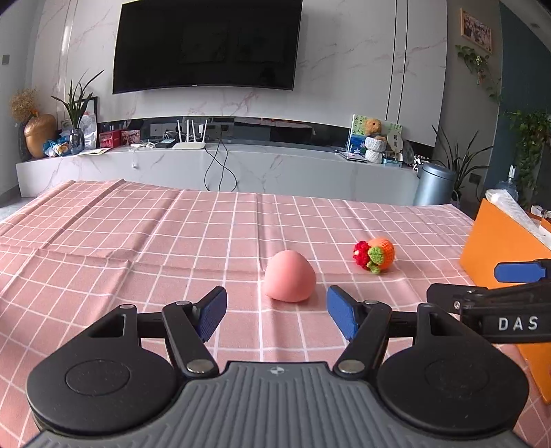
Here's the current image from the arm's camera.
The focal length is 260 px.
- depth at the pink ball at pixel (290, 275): 246 millimetres
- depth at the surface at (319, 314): 250 millimetres
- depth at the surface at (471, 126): 1597 millimetres
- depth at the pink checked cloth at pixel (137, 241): 332 millimetres
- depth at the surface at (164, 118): 1508 millimetres
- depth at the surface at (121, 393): 46 millimetres
